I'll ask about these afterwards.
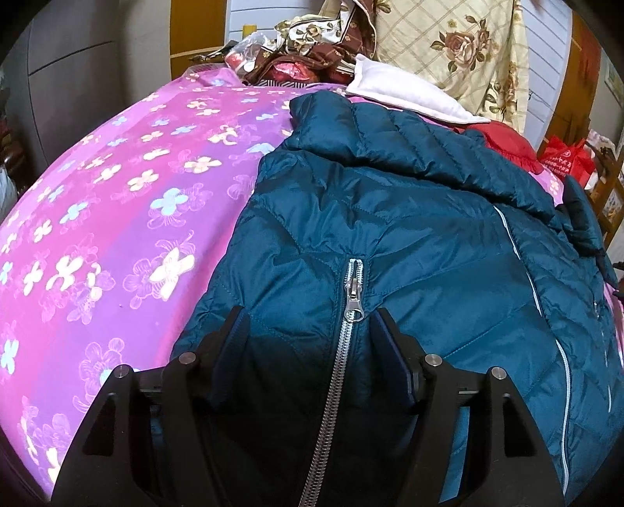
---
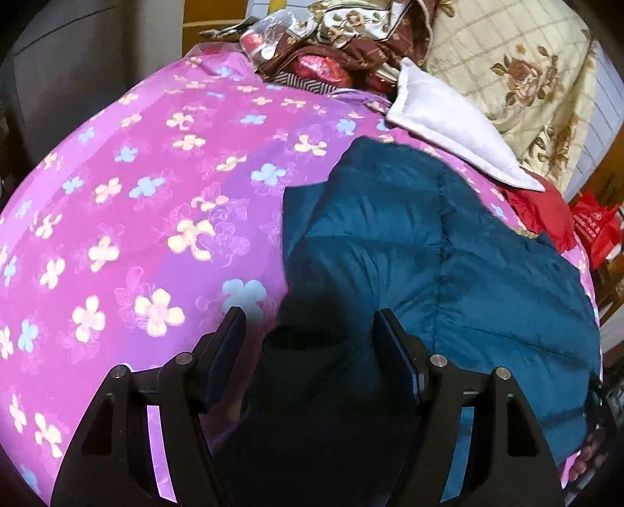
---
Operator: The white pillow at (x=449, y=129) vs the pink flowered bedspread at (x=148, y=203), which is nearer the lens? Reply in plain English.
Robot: Weighing the white pillow at (x=449, y=129) against the pink flowered bedspread at (x=148, y=203) for camera distance, the nearer is the pink flowered bedspread.
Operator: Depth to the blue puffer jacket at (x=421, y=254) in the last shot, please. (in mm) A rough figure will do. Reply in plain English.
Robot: From the look of it, the blue puffer jacket at (x=421, y=254) in the last shot is 130mm from the camera.
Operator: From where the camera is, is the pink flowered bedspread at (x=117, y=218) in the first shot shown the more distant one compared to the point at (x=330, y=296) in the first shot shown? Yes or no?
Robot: Yes
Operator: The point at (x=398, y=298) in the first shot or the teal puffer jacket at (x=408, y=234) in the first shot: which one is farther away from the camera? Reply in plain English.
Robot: Of the point at (x=398, y=298) in the first shot and the teal puffer jacket at (x=408, y=234) in the first shot, the one with the larger depth is the teal puffer jacket at (x=408, y=234) in the first shot.
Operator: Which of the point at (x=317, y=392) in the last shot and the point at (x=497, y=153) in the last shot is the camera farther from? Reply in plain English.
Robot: Out of the point at (x=317, y=392) in the last shot and the point at (x=497, y=153) in the last shot, the one further from the camera is the point at (x=497, y=153) in the last shot.
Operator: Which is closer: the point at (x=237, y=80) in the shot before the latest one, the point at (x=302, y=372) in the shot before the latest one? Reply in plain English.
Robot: In the depth comparison of the point at (x=237, y=80) in the shot before the latest one and the point at (x=302, y=372) in the shot before the latest one, the closer one is the point at (x=302, y=372) in the shot before the latest one.
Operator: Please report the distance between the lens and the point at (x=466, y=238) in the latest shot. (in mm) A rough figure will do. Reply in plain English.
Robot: The point at (x=466, y=238) in the latest shot appears at a camera distance of 143mm.
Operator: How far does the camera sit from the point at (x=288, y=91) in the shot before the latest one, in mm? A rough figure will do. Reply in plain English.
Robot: Looking through the camera, the point at (x=288, y=91) in the shot before the latest one is about 516mm away.
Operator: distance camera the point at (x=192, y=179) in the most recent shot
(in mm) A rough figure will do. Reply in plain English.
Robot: The point at (x=192, y=179) in the most recent shot lies at roughly 230mm from the camera.
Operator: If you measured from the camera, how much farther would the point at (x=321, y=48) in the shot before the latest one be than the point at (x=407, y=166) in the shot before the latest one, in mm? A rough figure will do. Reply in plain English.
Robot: The additional distance from the camera to the point at (x=321, y=48) in the shot before the latest one, beyond the point at (x=407, y=166) in the shot before the latest one, is 390mm.
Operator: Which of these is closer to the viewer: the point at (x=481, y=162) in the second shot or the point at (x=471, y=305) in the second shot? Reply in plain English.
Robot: Checking the point at (x=481, y=162) in the second shot against the point at (x=471, y=305) in the second shot, the one with less depth is the point at (x=471, y=305) in the second shot.
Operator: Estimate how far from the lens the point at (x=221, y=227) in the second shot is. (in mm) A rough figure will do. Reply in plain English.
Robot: Seen from the camera, the point at (x=221, y=227) in the second shot lies at a depth of 204mm.
